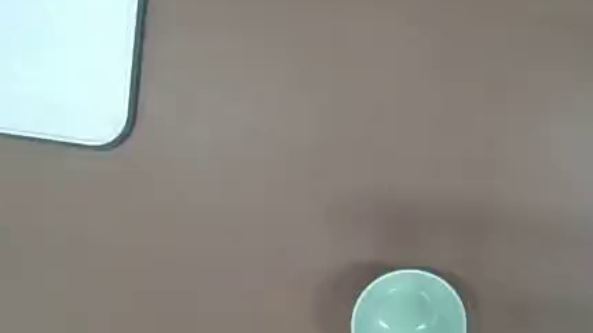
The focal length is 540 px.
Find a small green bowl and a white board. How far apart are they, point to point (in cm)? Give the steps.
Small green bowl: pixel (407, 317), depth ~ 59.4 cm
White board: pixel (17, 0), depth ~ 57.0 cm
Offset across the image ~ 54.6 cm
Depth offset = 59.4 - 57.0 = 2.4 cm
Total distance = sqrt(offset across the image**2 + depth offset**2) = sqrt(54.6**2 + 2.4**2) = 54.7 cm
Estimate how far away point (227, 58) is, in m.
0.58
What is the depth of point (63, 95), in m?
0.58
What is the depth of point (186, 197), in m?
0.60
